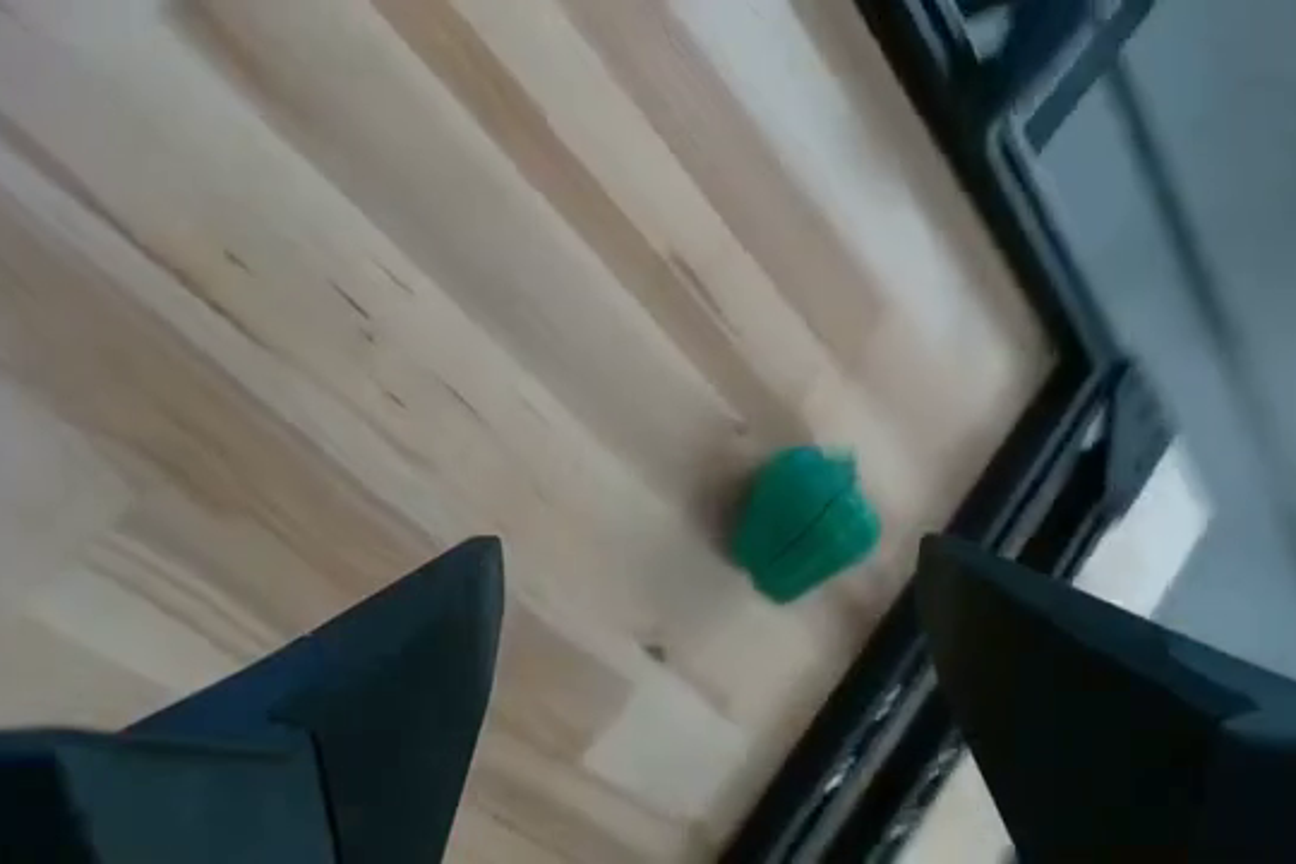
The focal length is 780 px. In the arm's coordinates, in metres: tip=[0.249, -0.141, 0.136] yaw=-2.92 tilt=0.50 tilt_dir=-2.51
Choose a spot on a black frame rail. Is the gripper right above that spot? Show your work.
Black frame rail: at (858, 781)
Spot straight below the gripper: (465, 425)
Offset right in the image ≈ 0.162 m
Offset up in the image ≈ -0.165 m
Image right, in the arm's axes = (cos(yaw), sin(yaw)) = (cos(-2.92), sin(-2.92)) = (-0.976, -0.220)
Image up, in the arm's axes = (-sin(yaw), cos(yaw)) = (0.220, -0.976)
Move = offset right × image right + offset up × image up = 0.162 × (-0.976, -0.220) + (-0.165) × (0.220, -0.976) = (-0.194, 0.125) m
Goal = tip + move = (0.249, -0.141) + (-0.194, 0.125) = (0.055, -0.016) m
Length of the move = √((-0.194)² + 0.125²) = 0.231 m
Lined up (within 0.02 m)? 0.231 ≥ 0.02, so no
